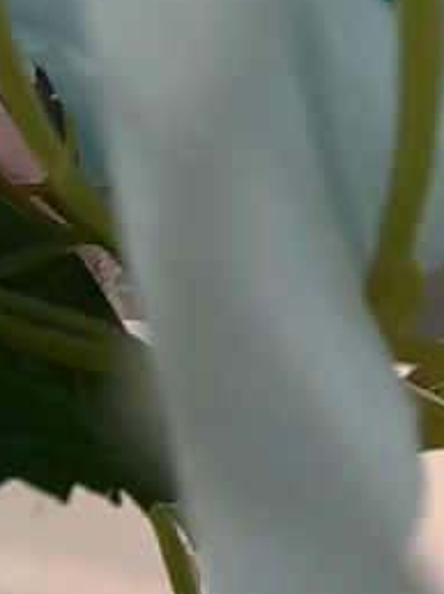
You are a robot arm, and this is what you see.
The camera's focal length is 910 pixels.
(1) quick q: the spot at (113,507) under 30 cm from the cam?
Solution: no
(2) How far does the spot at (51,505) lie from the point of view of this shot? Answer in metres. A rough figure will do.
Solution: The camera is 0.49 m from the spot at (51,505).
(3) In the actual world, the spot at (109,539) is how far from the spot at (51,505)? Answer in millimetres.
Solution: That's roughly 43 mm.
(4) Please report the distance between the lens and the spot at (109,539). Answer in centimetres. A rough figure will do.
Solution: That's 46 cm.
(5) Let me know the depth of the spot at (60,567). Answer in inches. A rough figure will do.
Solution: It's about 18 in away.
